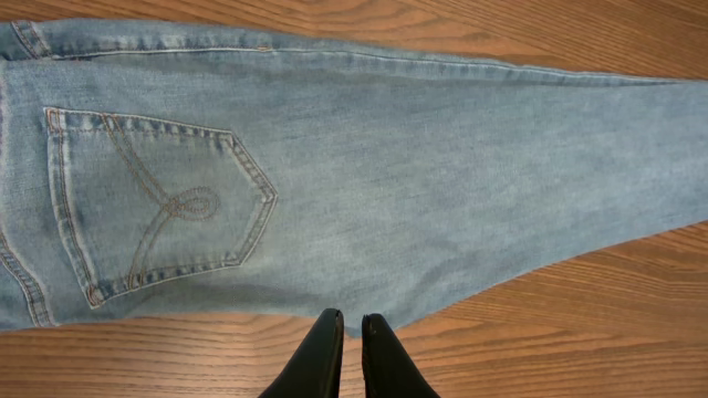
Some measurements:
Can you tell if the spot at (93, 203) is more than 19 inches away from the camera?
no

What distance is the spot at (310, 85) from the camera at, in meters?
Approximately 0.308 meters.

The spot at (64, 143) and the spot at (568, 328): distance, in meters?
My estimate is 0.506 meters.

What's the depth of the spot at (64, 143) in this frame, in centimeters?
It's about 26.2 centimeters away.

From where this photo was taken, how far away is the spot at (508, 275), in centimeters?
37.2 centimeters or so.

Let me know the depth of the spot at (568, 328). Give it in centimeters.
Approximately 39.7 centimeters.

